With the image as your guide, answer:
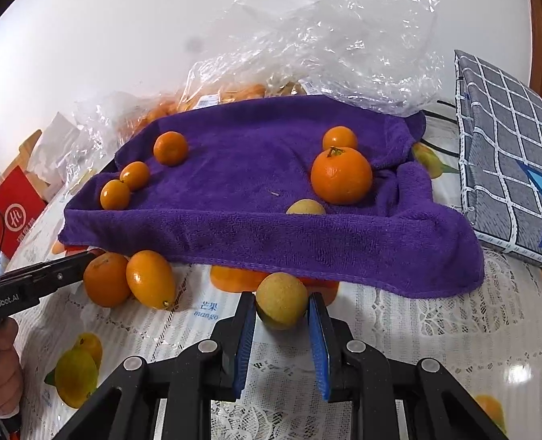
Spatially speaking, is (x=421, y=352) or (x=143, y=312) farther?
(x=143, y=312)

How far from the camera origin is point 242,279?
151mm

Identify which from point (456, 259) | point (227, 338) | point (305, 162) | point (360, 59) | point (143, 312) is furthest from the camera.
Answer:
point (360, 59)

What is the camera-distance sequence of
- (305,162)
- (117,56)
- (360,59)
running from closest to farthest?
1. (305,162)
2. (360,59)
3. (117,56)

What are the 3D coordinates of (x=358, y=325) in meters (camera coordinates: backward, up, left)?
(-0.116, -0.054, -0.046)

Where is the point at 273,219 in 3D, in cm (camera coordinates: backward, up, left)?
(-12.9, 0.0, -0.1)

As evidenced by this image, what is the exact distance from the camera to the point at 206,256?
0.525 feet

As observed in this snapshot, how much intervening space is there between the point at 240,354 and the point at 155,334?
8.7 cm

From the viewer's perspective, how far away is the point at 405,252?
0.360 ft

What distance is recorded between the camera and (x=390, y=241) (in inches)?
4.38

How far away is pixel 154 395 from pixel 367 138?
251mm

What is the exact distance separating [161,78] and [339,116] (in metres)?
0.436

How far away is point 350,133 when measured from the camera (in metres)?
0.198

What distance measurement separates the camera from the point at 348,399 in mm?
61

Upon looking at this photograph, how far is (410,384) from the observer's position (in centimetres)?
5.6

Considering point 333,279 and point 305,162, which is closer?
point 333,279

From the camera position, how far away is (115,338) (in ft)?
0.434

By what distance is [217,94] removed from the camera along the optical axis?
1.194 feet

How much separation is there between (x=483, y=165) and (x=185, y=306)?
26.5 centimetres

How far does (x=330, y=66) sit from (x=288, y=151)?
15.4 centimetres

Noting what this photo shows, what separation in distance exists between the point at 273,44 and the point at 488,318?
435 millimetres

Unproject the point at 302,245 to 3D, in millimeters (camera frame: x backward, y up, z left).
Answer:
(-131, -14, -17)

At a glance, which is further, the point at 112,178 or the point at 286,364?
the point at 112,178
